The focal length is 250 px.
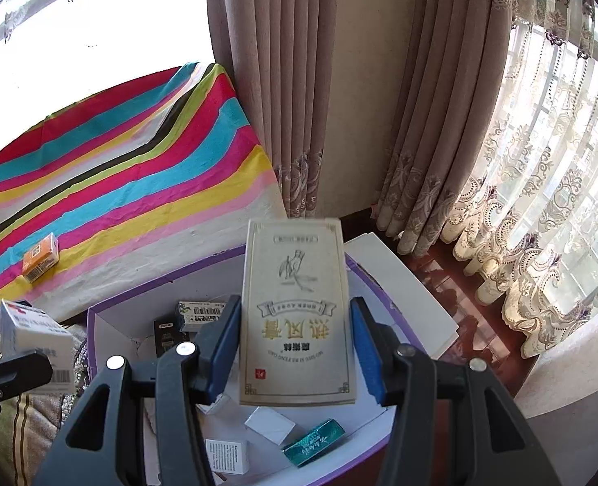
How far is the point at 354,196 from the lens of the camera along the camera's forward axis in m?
1.012

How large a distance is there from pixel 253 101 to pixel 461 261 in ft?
3.209

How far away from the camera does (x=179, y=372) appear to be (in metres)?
0.064

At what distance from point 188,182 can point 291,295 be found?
33.0cm

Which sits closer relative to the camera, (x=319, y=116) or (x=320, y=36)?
(x=320, y=36)

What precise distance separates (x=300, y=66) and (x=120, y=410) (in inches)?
24.63

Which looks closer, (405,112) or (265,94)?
(265,94)

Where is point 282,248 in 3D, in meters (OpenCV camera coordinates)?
(-0.008, 0.003, 0.120)

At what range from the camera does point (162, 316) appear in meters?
0.283

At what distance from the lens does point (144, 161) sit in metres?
0.414

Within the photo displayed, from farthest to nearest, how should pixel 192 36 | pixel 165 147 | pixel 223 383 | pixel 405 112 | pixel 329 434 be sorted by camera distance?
pixel 405 112 → pixel 192 36 → pixel 165 147 → pixel 329 434 → pixel 223 383

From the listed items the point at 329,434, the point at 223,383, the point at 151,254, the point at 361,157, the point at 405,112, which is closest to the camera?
the point at 223,383

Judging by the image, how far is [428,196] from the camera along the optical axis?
76.6 cm

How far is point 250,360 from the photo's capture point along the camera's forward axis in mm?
96

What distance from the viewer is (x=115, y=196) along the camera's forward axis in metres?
0.339

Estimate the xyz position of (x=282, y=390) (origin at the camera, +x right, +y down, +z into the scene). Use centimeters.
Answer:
(-0.7, 6.0, 8.9)

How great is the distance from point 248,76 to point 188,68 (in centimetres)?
29.1

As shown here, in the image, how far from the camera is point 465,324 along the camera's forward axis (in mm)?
899

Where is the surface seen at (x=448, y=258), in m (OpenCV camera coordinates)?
(0.673, 0.073, 0.988)

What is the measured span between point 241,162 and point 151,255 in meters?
0.186

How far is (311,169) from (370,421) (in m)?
0.694

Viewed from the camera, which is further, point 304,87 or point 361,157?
point 361,157

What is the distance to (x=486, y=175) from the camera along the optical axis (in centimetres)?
68.5
